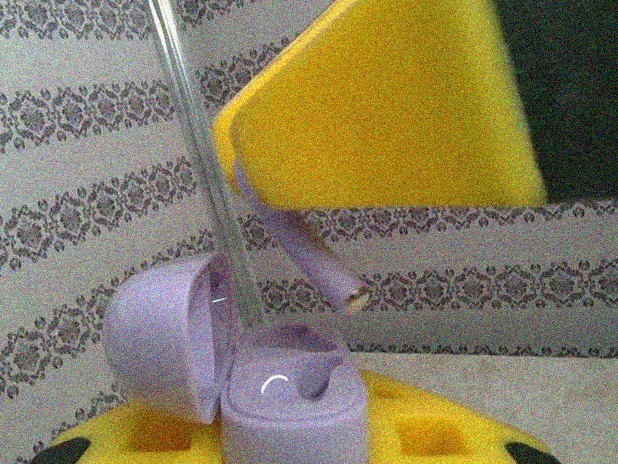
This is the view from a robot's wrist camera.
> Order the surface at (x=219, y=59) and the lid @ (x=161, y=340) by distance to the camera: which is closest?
The nearer one is the lid @ (x=161, y=340).
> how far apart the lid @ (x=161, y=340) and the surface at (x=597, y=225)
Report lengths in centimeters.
roughly 68 cm
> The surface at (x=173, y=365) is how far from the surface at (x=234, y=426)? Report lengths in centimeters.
Straight line: 1 cm.
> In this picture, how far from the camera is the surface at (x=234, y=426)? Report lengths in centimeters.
Around 6 cm.
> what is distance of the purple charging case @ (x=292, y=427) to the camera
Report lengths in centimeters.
The purple charging case @ (x=292, y=427) sits about 5 cm away.
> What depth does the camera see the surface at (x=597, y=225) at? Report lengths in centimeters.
That's 60 cm.
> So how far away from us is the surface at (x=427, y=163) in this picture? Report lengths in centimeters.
About 6 cm.
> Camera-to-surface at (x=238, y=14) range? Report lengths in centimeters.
Its depth is about 71 cm.
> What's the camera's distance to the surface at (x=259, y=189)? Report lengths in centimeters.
The camera is 7 cm from the surface at (x=259, y=189).
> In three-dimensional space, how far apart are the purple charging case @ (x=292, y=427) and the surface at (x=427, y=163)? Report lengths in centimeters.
Somewhere around 4 cm.
